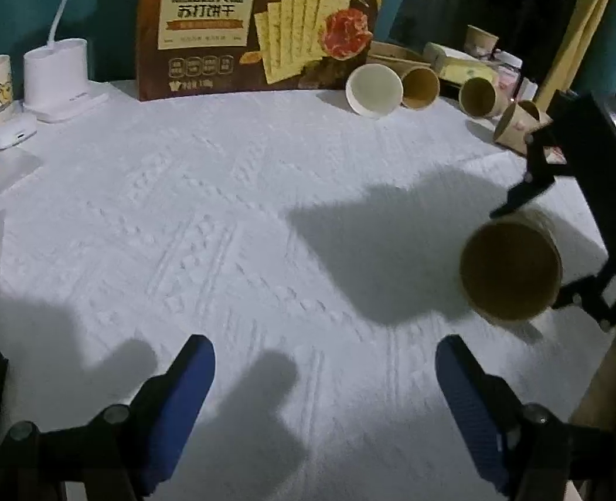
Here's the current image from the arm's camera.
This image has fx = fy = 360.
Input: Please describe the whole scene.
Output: A table covered with a textured white cloth is seen from between two dark gripper fingers. Another black gripper reaches in from the right beside a brown paper cup, casting a shadow on the cloth. At the back are a brown box with crackers pictured on it, several more cups lying on their sides, and a white device with a cord.
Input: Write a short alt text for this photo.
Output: A black gripper on the right is at a brown paper cup above a table with a white cloth.
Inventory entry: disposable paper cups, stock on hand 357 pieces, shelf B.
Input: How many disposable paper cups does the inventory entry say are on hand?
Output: The entry says 357 pieces are on hand.
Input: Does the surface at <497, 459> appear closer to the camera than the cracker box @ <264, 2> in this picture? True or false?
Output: True
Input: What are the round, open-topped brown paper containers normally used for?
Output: They are normally used for holding drinks.
